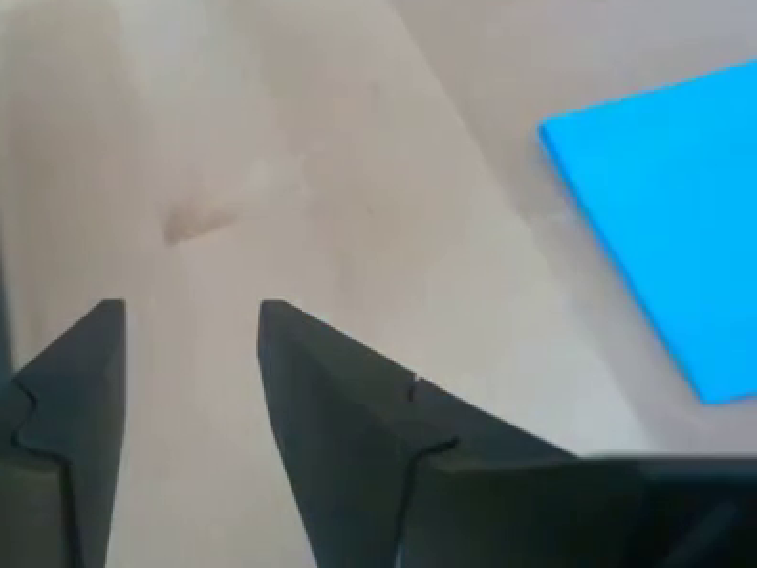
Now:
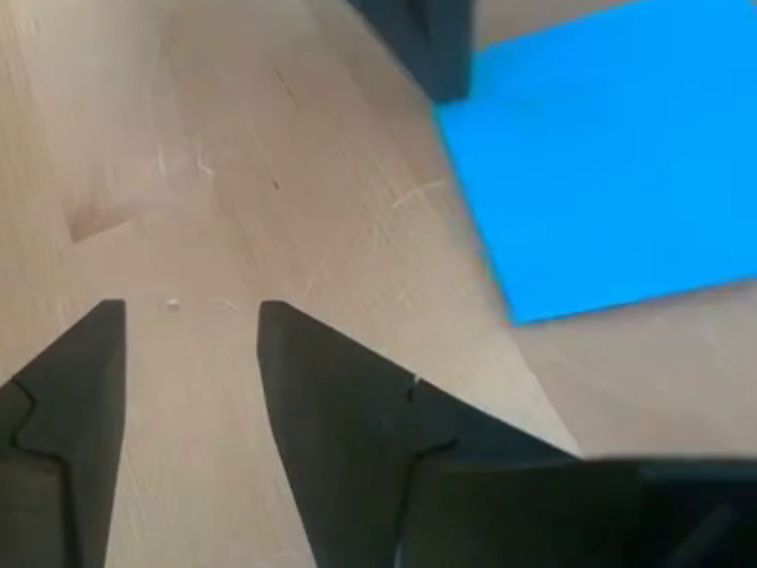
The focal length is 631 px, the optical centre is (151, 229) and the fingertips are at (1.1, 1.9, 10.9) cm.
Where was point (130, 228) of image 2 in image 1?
[228, 231]
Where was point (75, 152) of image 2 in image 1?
[174, 156]
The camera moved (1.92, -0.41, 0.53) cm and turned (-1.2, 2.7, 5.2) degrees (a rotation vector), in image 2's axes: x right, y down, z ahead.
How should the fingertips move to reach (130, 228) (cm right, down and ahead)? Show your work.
In image 1: (228, 231)
Lens distortion: small
Corrected for the turn = (228, 231) rotated by (1.2, -2.7, -5.2) degrees = (197, 212)
Shift in x = 197 - 130 = 67 px
Pixels from centre = 197 - 151 = 46 px
Depth = (focal length · move right - pixels from centre · move ahead) / shift = (631 · 1.92 - 46 · 0.53) / 67 = (1211.52 - 24.38) / 67 = 1187.14 / 67 = 17.7 cm
Right of the camera = (x - centre x) · depth / focal length = (130 - 151) · 17.7 / 631 = -0.6 cm
Down from the camera = (y - centre y) · depth / focal length = (228 - 229) · 17.7 / 631 = 0.0 cm
From the fingertips = (right, down, depth) - fingertips = (-0.6, 0.0, 17.7) - (1.1, 1.9, 10.9) = (-1.7, -1.9, 6.8) cm
If I closed now, would that point be between the fingertips? no
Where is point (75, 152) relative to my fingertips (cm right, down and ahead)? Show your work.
In image 1: (174, 156)
Lens distortion: small
Corrected for the turn = (174, 156) rotated by (1.2, -2.7, -5.2) degrees = (137, 142)
Shift in x = 137 - 75 = 62 px
Pixels from centre = 137 - 151 = -14 px
Depth = (focal length · move right - pixels from centre · move ahead) / shift = (631 · 1.92 - (-14) · 0.53) / 62 = (1211.52 - (-7.42)) / 62 = 1218.94 / 62 = 19.7 cm
Right of the camera = (x - centre x) · depth / focal length = (75 - 151) · 19.7 / 631 = -2.4 cm
Down from the camera = (y - centre y) · depth / focal length = (152 - 229) · 19.7 / 631 = -2.4 cm
From the fingertips = (right, down, depth) - fingertips = (-2.4, -2.4, 19.7) - (1.1, 1.9, 10.9) = (-3.5, -4.3, 8.8) cm
If I closed now, would that point be between the fingertips? no
